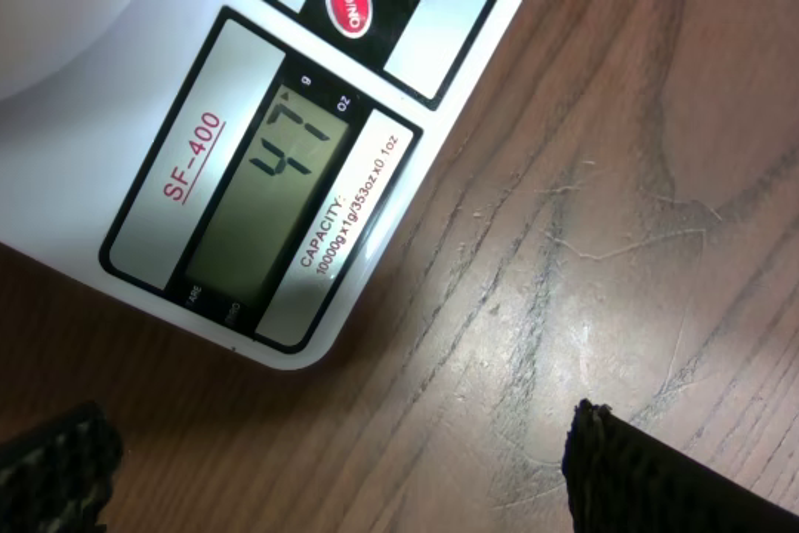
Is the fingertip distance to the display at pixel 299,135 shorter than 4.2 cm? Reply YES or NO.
NO
